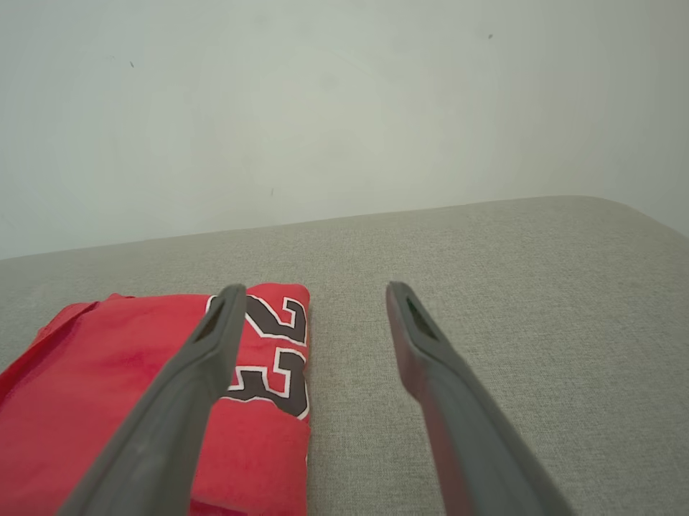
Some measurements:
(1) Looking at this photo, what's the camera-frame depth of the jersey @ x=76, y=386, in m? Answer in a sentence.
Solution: The camera depth at the jersey @ x=76, y=386 is 0.201 metres.
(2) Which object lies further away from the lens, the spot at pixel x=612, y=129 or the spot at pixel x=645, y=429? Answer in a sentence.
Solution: Comparing the spot at pixel x=612, y=129 with the spot at pixel x=645, y=429, the object at greater depth is the spot at pixel x=612, y=129.
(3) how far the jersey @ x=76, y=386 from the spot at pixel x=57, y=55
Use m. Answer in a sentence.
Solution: The direct distance between the jersey @ x=76, y=386 and the spot at pixel x=57, y=55 works out to 0.644 metres.
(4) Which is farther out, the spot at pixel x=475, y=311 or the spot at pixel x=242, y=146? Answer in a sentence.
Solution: Of the spot at pixel x=475, y=311 and the spot at pixel x=242, y=146, the one farther from the camera is the spot at pixel x=242, y=146.
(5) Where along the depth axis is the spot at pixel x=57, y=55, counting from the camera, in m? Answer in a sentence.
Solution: Looking through the camera, the spot at pixel x=57, y=55 is about 0.571 metres away.
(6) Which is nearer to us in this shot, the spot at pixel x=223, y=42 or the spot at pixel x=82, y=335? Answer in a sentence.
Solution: Of the spot at pixel x=223, y=42 and the spot at pixel x=82, y=335, the camera is closer to the spot at pixel x=82, y=335.
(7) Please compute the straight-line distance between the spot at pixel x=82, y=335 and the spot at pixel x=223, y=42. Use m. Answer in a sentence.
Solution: A straight line from the spot at pixel x=82, y=335 to the spot at pixel x=223, y=42 would be 0.515 metres long.
